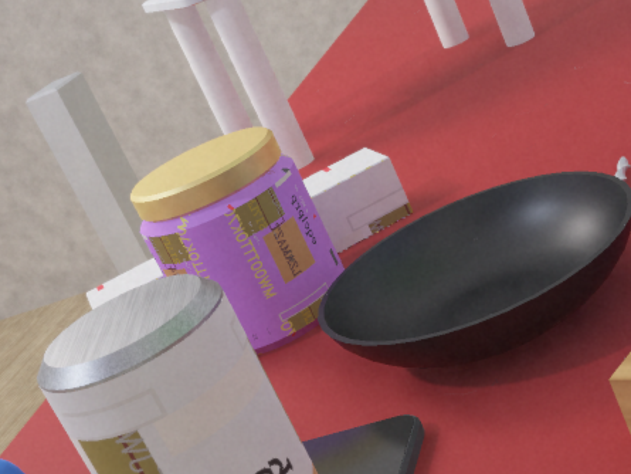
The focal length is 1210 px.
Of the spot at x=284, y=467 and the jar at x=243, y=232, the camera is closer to the spot at x=284, y=467.
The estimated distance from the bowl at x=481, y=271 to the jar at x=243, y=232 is 4.7 inches.
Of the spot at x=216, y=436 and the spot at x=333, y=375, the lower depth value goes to the spot at x=216, y=436.
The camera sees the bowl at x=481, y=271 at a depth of 23.1 inches.
